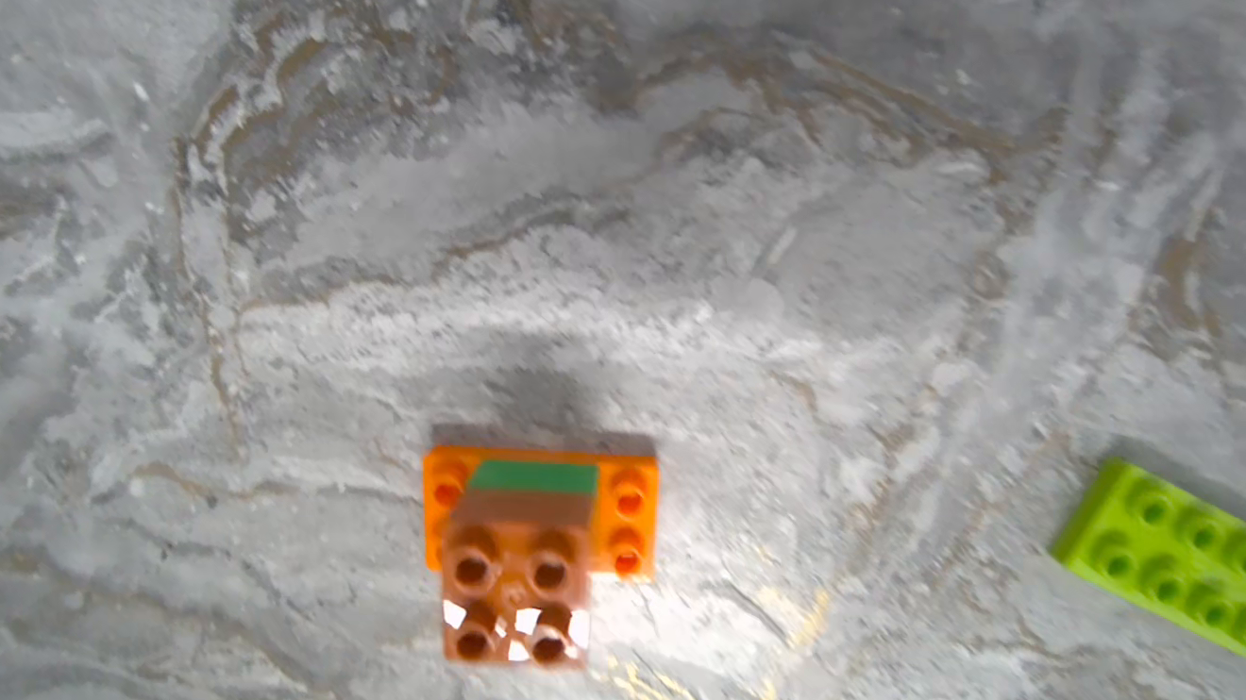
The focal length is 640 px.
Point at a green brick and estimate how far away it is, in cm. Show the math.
Position in the image: (1148, 541)
Opposite edges: (1162, 616), (1217, 509)
Span in pixels = sqrt((1217 - 1162)**2 + (616 - 509)**2) = 120 px
Physical span ~ 3.1 cm
Depth = focal length * physical span / span in pixels = 640 * 3.1 / 120 = 16.5 cm
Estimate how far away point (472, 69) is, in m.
0.158
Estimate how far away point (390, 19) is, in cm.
15.5
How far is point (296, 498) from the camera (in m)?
0.181
